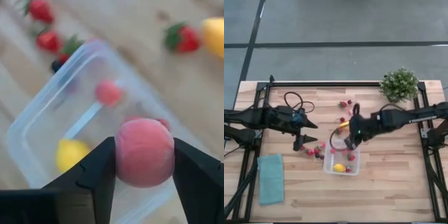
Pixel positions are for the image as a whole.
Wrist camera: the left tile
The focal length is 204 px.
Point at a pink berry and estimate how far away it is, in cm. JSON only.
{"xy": [145, 152], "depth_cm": 9.2}
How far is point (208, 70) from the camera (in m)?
0.23
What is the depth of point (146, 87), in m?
0.26
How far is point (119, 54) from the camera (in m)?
0.27
